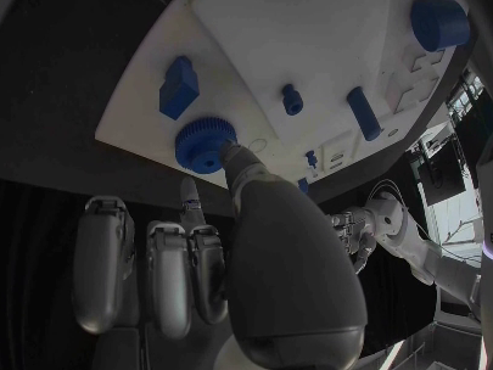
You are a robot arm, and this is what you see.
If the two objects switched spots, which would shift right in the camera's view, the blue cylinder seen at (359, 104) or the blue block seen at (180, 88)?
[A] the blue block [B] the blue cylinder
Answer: A
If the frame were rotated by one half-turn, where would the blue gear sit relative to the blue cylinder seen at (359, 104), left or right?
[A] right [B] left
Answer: A
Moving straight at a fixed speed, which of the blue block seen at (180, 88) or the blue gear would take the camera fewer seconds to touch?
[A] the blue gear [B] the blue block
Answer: B
